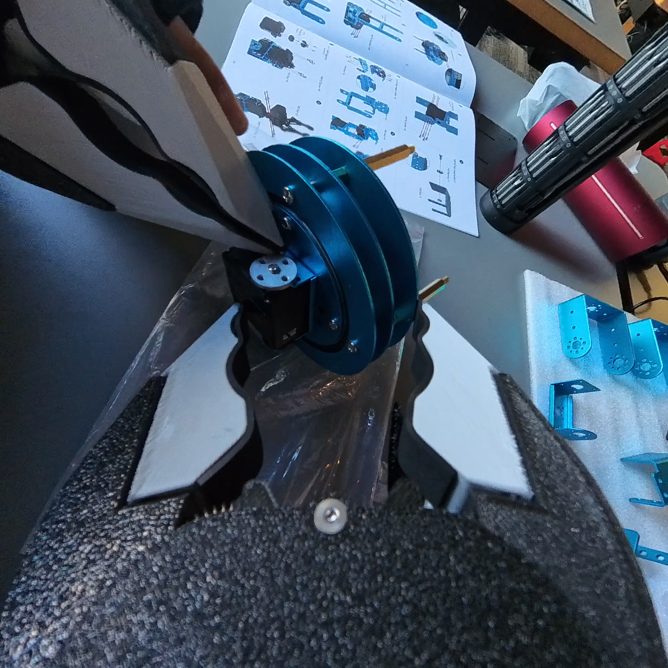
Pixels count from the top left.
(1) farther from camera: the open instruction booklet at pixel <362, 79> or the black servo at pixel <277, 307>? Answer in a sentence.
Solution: The open instruction booklet is further.
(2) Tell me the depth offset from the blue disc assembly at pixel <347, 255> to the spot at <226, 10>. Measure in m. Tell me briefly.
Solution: Approximately 0.192 meters.
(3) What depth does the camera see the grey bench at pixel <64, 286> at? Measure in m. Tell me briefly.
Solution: Roughly 0.173 meters from the viewpoint.
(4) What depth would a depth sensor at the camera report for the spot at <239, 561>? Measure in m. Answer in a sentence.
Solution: The spot at <239, 561> sits about 0.046 meters away.
